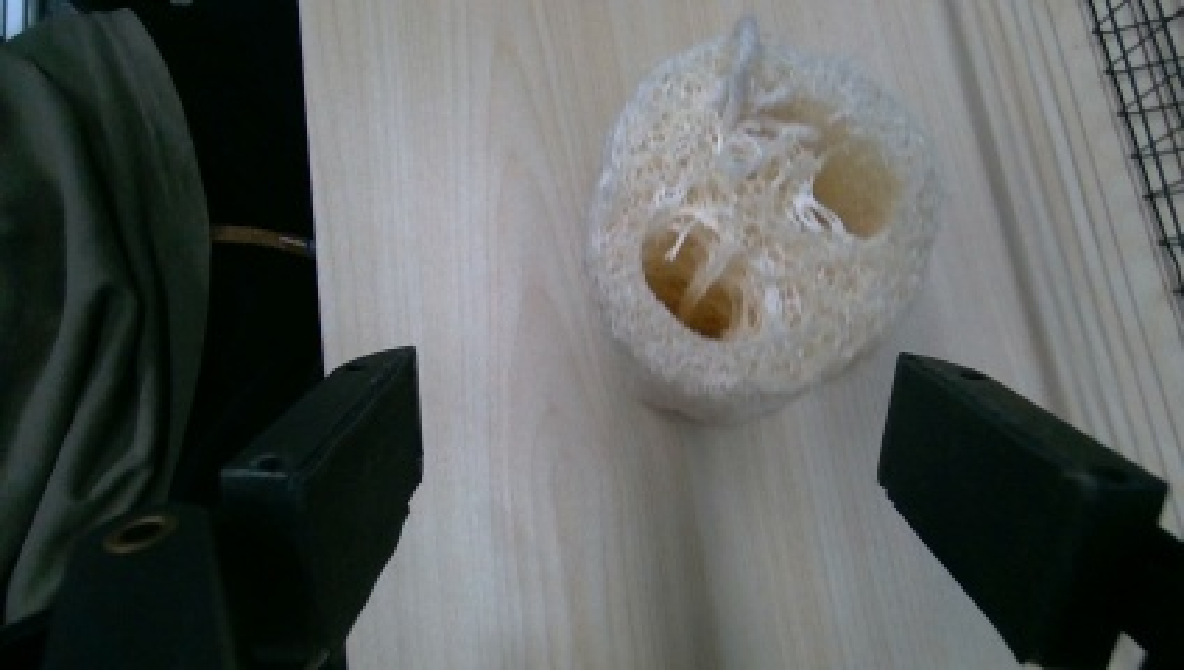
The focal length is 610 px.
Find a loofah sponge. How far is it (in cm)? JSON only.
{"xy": [766, 202], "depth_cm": 10.2}
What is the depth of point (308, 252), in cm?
32.7
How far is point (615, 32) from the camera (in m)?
0.198
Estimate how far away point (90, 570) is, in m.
0.054
